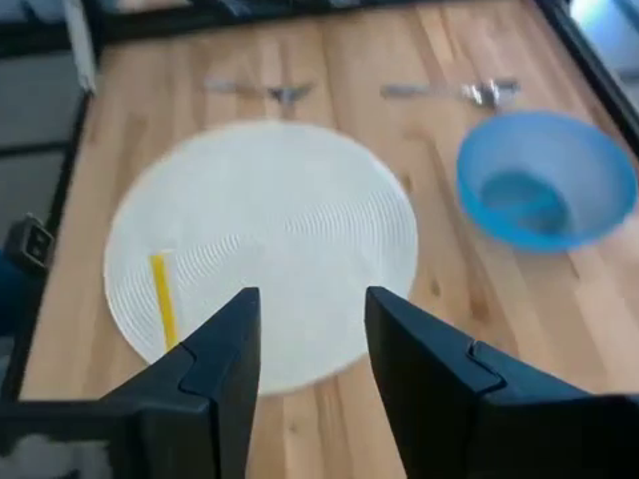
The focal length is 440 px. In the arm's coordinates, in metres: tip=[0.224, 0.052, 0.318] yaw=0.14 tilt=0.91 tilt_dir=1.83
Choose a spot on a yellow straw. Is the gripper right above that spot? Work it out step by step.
Yellow straw: pixel (157, 258)
Spot straight below the gripper: (350, 446)
Gap right in the image ≈ -0.208 m
Gap up in the image ≈ 0.200 m
Image right, in the arm's axes = (cos(yaw), sin(yaw)) = (cos(0.14), sin(0.14)) = (0.990, 0.140)
Image up, in the arm's axes = (-sin(yaw), cos(yaw)) = (-0.140, 0.990)
Move = gap right × image right + gap up × image up = -0.208 × (0.990, 0.140) + 0.200 × (-0.140, 0.990) = (-0.234, 0.169) m
Goal = tip + move = (0.224, 0.052) + (-0.234, 0.169) = (-0.010, 0.221) m
Distance to move = √((-0.234)² + 0.169²) = 0.289 m
Lined up (within 0.02 m)? 0.289 ≥ 0.02, so no
